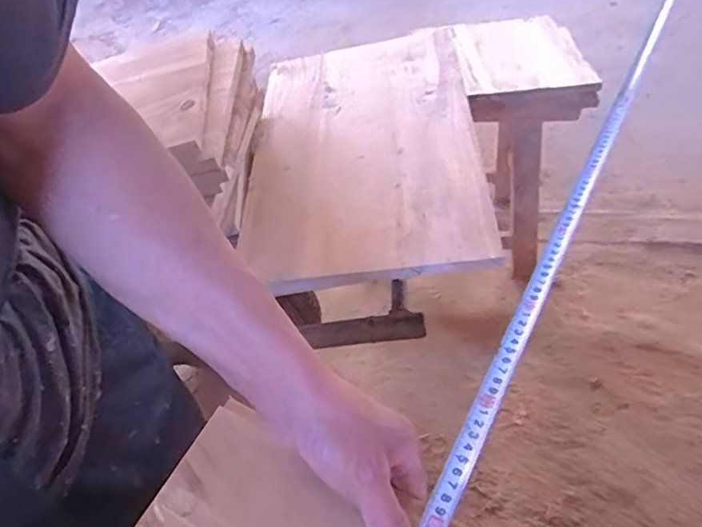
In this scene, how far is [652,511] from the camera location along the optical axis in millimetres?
1121

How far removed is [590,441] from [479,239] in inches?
32.56

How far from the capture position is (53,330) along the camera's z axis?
0.377 metres

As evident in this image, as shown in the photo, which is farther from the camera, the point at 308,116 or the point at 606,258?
the point at 606,258

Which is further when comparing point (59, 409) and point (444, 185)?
point (444, 185)

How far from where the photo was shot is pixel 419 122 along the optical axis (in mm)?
758

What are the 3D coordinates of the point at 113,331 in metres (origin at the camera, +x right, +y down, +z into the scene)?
(-0.211, 0.060, 0.460)

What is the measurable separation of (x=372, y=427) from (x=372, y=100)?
58.0 cm

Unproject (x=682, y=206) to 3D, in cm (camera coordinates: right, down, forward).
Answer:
(99.4, -17.1, 179.9)

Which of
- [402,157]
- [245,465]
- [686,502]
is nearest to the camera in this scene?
[245,465]

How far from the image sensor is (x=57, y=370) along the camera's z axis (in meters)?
0.383

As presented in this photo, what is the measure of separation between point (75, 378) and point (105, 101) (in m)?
0.222

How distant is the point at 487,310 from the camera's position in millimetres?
1436

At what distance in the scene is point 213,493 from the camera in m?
0.364

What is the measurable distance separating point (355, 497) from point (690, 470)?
111.7 cm

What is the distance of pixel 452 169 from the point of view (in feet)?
2.212

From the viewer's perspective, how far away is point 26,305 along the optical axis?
0.359 m

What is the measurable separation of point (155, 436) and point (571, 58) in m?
1.138

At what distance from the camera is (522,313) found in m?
0.469

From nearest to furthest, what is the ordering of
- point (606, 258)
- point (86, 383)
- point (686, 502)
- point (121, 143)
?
point (121, 143)
point (86, 383)
point (686, 502)
point (606, 258)

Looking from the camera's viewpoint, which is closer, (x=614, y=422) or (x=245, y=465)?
(x=245, y=465)

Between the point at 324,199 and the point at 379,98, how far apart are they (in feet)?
0.695

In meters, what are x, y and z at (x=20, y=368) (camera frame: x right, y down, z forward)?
(-0.224, 0.071, 0.344)
